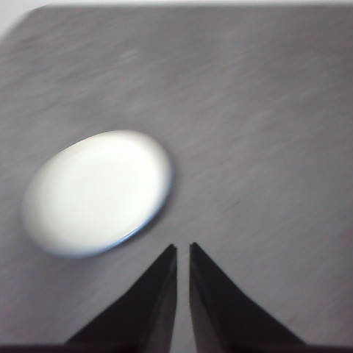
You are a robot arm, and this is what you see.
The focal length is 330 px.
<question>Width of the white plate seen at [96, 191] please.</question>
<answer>about 252 mm</answer>
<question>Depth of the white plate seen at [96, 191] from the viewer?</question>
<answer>about 531 mm</answer>
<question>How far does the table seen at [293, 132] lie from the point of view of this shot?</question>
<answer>about 545 mm</answer>
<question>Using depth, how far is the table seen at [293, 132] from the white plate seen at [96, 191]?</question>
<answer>about 334 mm</answer>
